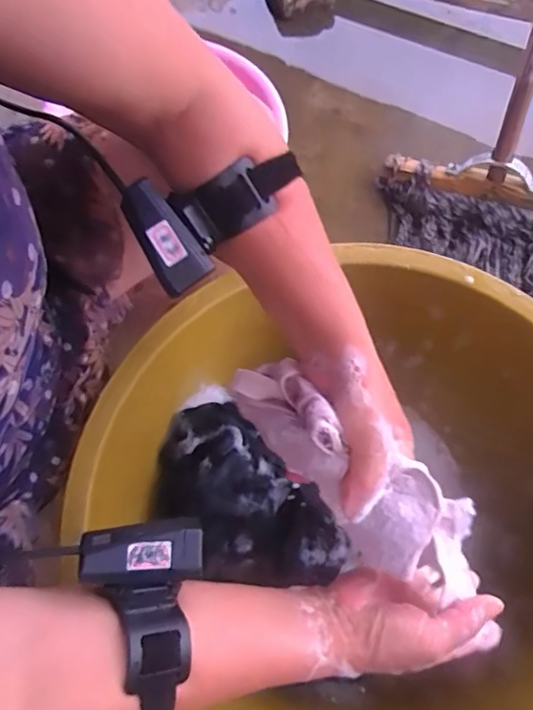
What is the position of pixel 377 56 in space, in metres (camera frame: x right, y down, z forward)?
(0.234, -0.629, 1.148)

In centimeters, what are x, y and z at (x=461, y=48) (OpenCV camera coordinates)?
(38.8, -61.1, 108.4)

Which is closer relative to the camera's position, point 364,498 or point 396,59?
point 364,498

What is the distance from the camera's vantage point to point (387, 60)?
45.17 inches

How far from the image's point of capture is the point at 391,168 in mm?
871

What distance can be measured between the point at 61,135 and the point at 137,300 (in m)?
0.424

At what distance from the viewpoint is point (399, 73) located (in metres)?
1.151

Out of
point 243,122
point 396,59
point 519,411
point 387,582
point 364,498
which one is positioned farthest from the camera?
point 396,59

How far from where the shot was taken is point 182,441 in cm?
55.0

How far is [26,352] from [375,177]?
745mm

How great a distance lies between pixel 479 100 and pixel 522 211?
410mm

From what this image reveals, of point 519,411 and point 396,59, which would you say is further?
point 396,59

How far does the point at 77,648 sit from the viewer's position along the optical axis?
28.2 cm

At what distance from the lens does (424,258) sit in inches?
19.75

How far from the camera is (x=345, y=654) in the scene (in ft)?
1.141

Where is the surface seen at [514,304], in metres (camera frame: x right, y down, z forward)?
(0.221, -0.045, 0.486)

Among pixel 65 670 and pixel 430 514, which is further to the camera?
pixel 430 514

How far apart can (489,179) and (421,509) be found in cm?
65.3

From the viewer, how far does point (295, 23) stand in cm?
100.7

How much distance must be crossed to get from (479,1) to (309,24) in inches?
16.72

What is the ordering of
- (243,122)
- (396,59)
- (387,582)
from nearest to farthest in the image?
(243,122)
(387,582)
(396,59)

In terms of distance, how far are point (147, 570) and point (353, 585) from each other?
0.500 feet

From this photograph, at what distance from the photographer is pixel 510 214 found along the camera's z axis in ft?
2.735
